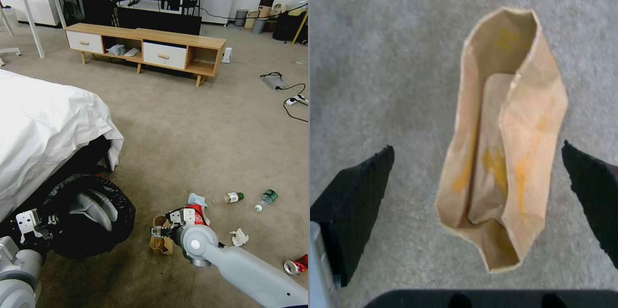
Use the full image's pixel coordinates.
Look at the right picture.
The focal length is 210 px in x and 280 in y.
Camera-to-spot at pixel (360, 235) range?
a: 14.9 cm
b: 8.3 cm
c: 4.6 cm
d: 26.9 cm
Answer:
b
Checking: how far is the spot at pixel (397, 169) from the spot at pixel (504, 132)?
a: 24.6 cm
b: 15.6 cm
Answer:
b
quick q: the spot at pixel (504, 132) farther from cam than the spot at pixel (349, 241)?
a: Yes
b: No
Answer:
a
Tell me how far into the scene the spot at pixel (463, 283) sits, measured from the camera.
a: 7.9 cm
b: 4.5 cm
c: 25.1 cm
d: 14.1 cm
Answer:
c
